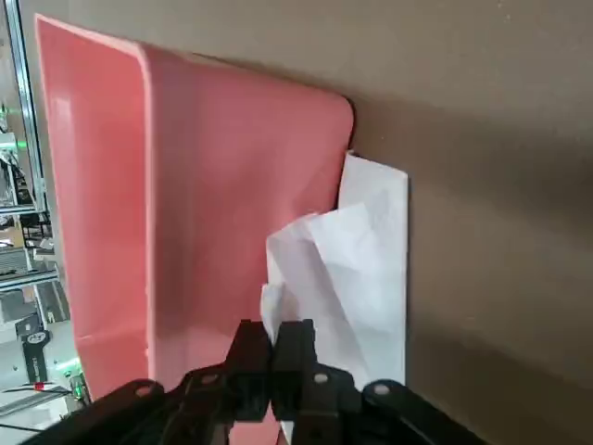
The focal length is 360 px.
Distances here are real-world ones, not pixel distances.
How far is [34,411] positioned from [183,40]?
14.061 feet

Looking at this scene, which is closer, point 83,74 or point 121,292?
point 83,74

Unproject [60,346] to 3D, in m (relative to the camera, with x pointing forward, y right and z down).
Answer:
(0.876, -0.589, 0.296)

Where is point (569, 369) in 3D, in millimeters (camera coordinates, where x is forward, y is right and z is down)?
(122, 92, 49)

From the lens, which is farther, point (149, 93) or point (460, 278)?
point (460, 278)

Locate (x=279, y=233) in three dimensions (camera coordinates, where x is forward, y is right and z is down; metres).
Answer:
(0.168, -0.009, 0.003)

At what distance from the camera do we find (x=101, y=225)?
1.127 feet

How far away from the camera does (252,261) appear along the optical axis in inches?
6.49

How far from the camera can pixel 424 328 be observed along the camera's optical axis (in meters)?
0.163

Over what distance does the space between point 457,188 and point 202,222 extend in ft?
0.330

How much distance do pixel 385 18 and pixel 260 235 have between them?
0.110m

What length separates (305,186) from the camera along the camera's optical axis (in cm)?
16.9

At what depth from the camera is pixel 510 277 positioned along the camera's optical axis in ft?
0.432

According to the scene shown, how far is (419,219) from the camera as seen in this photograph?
157 mm

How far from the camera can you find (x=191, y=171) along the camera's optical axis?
12.3 centimetres

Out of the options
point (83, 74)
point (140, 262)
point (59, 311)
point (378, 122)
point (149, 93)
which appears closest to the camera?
point (149, 93)

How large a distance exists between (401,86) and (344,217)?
65 millimetres

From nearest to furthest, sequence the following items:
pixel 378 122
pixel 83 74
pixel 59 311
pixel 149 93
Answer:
pixel 149 93 < pixel 378 122 < pixel 83 74 < pixel 59 311

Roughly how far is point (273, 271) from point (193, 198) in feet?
0.174

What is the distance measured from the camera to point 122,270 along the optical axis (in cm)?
37.7

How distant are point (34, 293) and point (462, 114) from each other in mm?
4968

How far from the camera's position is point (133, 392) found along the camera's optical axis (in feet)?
0.314
